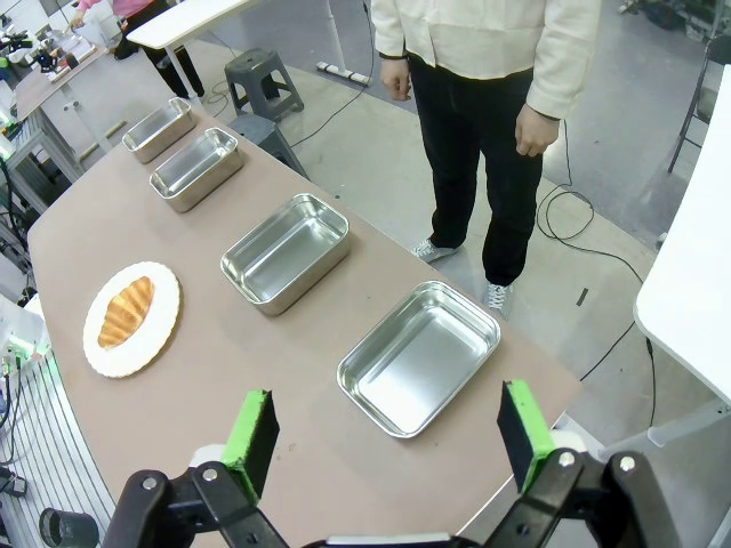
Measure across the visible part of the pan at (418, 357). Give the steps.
True size: about 18.8 cm
Edge pixels: (366, 412), (472, 302)
Apparent size = sqrt((472 - 366)^2 + (412 - 302)^2) = 153 px
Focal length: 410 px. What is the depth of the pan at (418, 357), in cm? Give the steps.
Distance = focal length * true size / apparent size = 410 * 18.8 / 153 = 50.4 cm
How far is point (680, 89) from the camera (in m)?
2.020
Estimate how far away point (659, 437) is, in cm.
72.4
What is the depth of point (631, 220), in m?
1.579
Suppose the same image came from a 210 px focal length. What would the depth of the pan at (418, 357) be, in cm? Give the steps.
Distance = focal length * true size / apparent size = 210 * 18.8 / 153 = 25.8 cm
